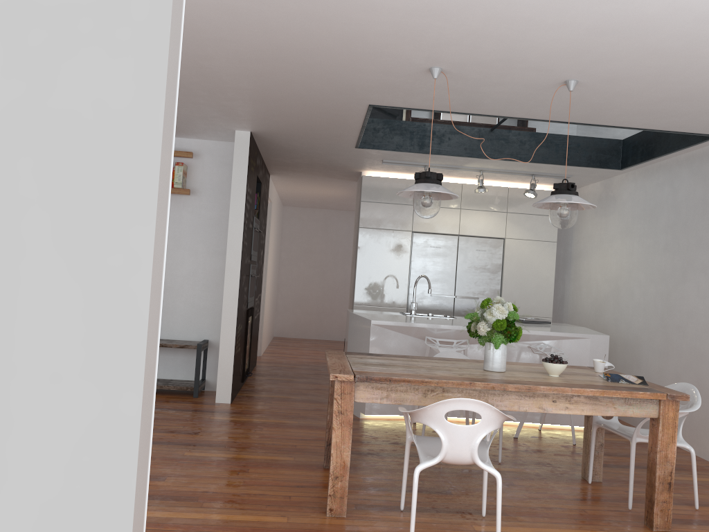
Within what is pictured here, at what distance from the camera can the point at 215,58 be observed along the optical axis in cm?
376

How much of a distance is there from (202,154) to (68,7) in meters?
5.07

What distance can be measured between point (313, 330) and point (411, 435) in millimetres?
8582

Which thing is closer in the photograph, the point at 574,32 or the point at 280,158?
the point at 574,32

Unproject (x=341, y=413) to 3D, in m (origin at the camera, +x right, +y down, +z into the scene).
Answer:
(-0.07, 0.76, 3.15)

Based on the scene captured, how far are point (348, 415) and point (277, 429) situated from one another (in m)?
1.84

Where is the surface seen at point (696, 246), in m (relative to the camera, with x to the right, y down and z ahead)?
(2.84, -0.16, 5.10)

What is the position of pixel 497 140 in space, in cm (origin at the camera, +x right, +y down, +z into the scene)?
(142, -125, 612)

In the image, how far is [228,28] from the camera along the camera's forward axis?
3269 mm

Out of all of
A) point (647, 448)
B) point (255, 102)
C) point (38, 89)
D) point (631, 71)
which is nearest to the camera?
point (38, 89)

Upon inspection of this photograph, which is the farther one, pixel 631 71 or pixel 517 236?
pixel 517 236

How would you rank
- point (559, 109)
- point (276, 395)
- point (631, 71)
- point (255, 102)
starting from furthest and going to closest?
point (276, 395)
point (255, 102)
point (559, 109)
point (631, 71)

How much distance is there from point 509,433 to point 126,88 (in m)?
4.69

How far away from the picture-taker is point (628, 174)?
631cm

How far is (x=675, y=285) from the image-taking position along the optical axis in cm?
535

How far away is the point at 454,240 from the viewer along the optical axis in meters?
7.33

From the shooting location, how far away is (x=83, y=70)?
4.05 ft

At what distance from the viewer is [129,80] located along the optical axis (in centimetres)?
124

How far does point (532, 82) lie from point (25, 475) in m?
3.48

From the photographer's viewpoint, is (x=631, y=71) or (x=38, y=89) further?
(x=631, y=71)

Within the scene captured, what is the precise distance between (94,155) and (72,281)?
0.26 m

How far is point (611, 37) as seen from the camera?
3.05 metres

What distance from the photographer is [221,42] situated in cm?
349
